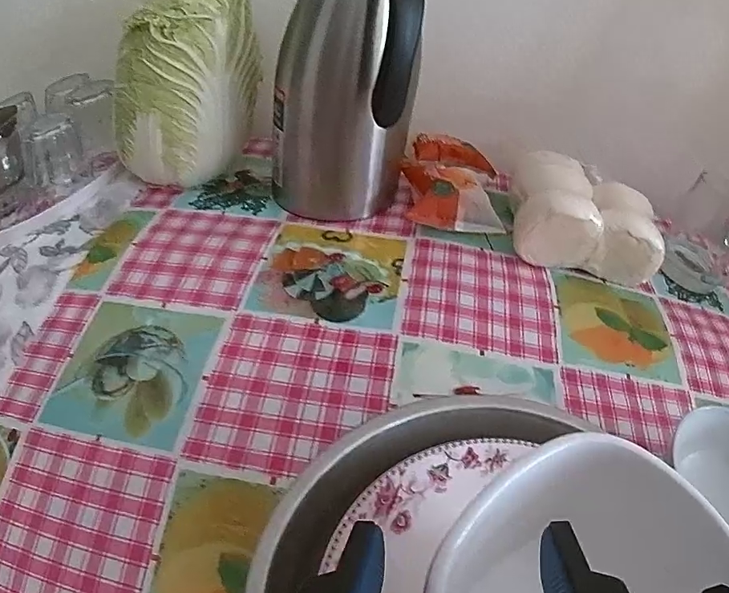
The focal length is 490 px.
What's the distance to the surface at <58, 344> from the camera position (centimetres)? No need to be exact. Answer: 33 cm
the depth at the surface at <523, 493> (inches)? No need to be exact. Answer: 5 in
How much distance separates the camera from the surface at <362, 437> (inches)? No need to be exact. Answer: 9 in
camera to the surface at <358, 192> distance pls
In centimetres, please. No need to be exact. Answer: 45 cm
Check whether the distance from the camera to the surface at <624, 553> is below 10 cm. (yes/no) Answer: no
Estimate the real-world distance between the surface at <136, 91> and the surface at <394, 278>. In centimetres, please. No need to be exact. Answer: 30 cm
